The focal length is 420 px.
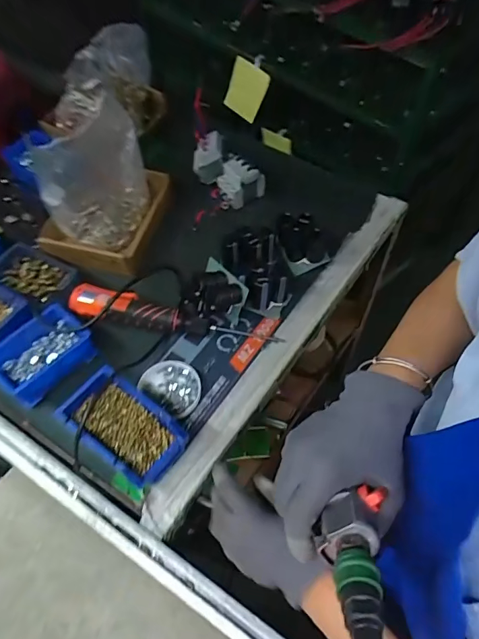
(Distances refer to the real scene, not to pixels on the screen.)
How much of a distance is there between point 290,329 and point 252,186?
316 mm

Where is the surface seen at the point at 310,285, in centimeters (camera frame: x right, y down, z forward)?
(13.1, -5.1, 78.9)

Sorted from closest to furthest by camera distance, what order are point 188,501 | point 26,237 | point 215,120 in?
point 188,501, point 26,237, point 215,120

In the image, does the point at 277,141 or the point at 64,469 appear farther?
the point at 277,141

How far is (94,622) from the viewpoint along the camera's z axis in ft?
1.649

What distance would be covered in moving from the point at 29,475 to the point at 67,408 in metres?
0.144

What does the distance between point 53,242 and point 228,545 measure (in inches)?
23.96

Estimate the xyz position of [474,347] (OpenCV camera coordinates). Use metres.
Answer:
(0.160, 0.022, 0.283)

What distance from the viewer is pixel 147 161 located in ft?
2.930

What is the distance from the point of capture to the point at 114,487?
0.583 meters

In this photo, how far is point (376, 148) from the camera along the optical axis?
3.477 feet

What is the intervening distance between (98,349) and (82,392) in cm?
14.1

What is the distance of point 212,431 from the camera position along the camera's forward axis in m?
0.630

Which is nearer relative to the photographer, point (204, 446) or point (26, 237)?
point (204, 446)

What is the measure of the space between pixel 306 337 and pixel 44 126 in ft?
2.441

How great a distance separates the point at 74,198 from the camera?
0.874m

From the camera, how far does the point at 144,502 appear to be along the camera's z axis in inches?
21.93

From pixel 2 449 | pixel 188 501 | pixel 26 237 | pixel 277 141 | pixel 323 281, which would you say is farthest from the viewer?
pixel 277 141

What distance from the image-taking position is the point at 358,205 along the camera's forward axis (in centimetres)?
109.3

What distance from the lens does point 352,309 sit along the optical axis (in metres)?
1.198

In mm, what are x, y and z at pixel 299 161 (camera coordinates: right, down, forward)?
(132, -325, 984)

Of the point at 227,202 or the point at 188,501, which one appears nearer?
the point at 188,501

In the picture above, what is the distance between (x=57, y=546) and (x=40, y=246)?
518 mm
